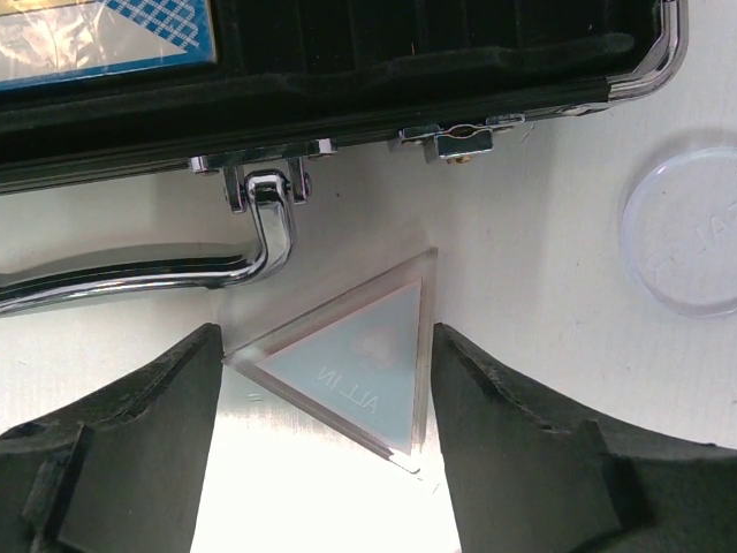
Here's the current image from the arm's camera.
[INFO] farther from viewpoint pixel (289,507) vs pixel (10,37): pixel (289,507)
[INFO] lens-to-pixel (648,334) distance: 158 millimeters
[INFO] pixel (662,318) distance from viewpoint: 158 millimeters
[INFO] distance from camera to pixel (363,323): 150 millimeters
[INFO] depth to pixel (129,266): 139 millimeters
